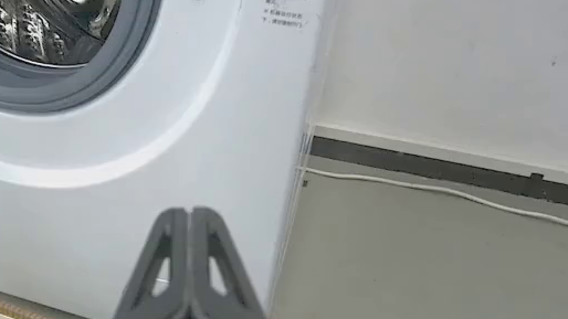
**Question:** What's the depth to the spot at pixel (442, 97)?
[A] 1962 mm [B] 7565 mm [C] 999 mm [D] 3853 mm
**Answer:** C

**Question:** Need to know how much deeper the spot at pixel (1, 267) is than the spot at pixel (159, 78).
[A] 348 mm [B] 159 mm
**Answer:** B

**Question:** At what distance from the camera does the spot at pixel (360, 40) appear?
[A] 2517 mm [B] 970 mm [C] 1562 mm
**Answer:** B

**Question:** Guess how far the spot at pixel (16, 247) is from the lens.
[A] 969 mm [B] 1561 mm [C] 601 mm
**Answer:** C

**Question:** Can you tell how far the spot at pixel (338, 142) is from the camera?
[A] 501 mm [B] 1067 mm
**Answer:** B

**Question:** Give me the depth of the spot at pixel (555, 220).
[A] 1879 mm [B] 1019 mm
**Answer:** B

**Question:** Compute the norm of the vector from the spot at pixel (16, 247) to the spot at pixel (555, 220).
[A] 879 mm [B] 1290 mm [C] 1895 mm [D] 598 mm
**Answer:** A

